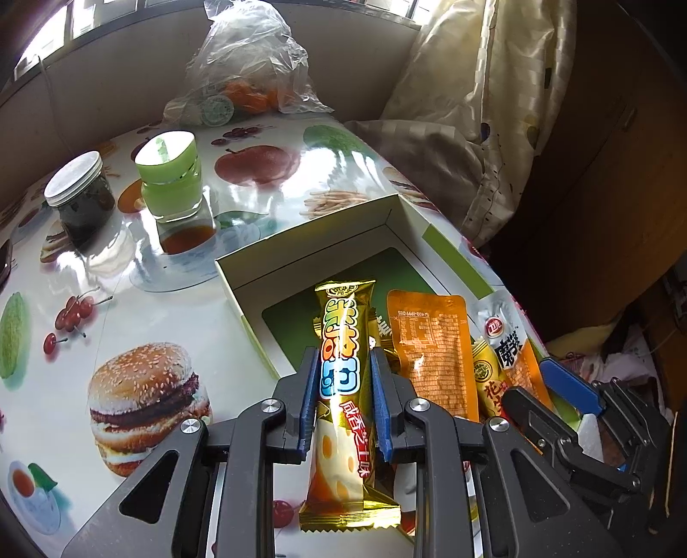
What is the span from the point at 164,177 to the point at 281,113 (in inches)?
10.07

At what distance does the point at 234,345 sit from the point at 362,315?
0.270 ft

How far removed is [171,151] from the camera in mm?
146

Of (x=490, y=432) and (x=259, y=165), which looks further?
(x=259, y=165)

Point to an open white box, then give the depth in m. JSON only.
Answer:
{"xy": [309, 232], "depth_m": 0.169}

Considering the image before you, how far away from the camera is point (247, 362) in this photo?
0.145 meters

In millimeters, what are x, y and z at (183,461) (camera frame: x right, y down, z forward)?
(-42, 46, 49)

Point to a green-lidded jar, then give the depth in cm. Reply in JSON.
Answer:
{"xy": [171, 180], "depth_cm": 15.6}

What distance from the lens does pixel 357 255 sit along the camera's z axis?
7.86 inches

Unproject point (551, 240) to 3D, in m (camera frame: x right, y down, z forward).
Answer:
(0.670, -0.154, 0.636)

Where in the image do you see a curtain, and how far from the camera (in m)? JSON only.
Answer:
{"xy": [493, 129], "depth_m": 0.380}

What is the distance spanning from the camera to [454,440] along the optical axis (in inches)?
2.40

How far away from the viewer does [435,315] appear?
149mm

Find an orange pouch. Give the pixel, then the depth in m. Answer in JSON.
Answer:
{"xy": [429, 344], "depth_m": 0.137}

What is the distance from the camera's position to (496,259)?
76.7 cm

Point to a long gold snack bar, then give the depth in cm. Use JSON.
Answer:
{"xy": [341, 318], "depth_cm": 11.9}

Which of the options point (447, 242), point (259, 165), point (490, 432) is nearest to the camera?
point (490, 432)

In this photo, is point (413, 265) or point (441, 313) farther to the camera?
point (413, 265)

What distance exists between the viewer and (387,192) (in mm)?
257

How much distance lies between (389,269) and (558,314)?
843 mm

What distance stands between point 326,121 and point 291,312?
30.7 cm

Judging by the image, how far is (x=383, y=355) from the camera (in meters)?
0.111

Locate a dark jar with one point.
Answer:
[79,202]
